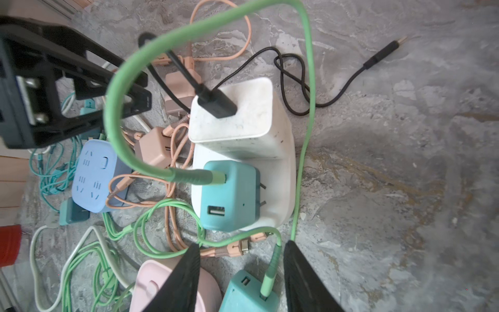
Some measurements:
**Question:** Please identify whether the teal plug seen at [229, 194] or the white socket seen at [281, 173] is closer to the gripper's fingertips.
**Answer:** the teal plug

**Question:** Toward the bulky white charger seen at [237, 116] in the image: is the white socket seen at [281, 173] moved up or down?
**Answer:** up

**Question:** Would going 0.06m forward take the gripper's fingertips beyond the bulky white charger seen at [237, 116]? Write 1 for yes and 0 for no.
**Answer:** 1

